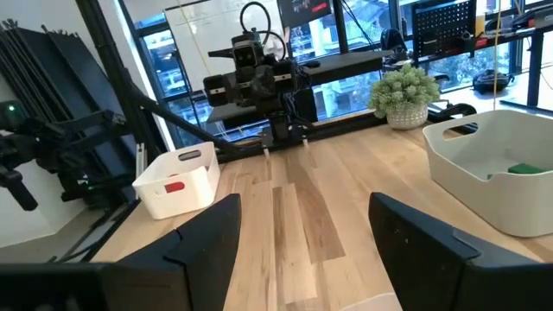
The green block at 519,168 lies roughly 0.431 m from the fingertips.
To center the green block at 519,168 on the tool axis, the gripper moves 0.324 m right and 0.098 m down.
